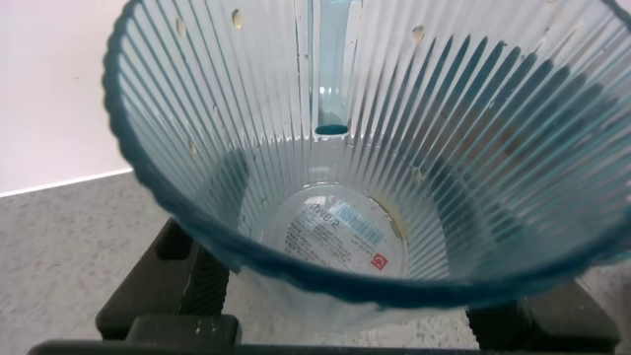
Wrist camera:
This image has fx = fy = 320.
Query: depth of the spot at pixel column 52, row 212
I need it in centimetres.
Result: around 33.1 centimetres
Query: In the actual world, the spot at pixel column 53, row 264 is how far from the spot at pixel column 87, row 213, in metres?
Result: around 0.056 metres
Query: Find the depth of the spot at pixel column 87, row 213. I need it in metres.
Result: around 0.329 metres
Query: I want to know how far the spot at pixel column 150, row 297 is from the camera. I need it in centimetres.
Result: around 7.0 centimetres
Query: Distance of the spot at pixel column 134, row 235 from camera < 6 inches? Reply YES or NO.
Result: NO
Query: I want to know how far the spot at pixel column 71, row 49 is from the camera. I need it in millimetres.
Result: around 250 millimetres
